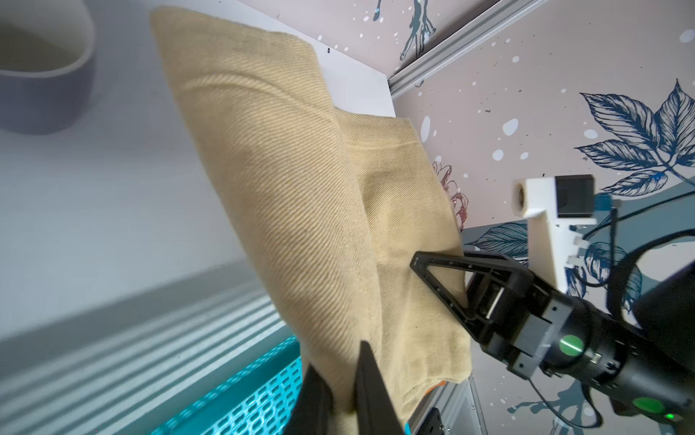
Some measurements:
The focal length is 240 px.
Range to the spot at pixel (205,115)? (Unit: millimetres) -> 92 mm.
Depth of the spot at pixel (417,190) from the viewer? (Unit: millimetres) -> 210 mm.
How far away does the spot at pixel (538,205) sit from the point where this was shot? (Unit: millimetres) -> 179 mm.
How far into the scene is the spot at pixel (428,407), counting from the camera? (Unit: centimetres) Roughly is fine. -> 52 cm.
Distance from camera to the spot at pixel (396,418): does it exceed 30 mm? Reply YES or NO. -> YES.
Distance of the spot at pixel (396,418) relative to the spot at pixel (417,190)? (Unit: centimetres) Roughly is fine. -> 17 cm.
